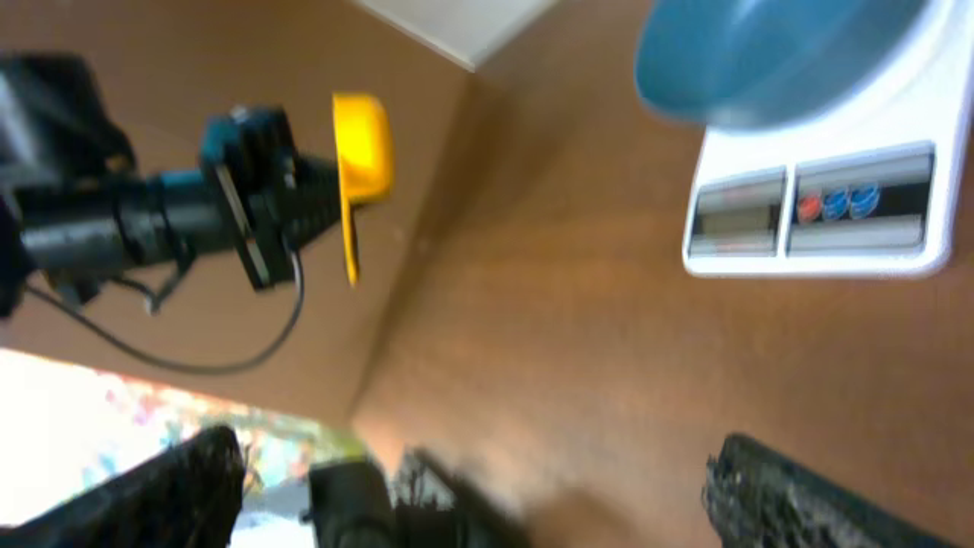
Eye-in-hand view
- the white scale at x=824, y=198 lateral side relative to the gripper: Right
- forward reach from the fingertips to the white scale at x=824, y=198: 0.208 m
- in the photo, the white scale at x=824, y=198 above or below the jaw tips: Above
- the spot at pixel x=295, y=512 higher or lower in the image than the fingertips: Lower
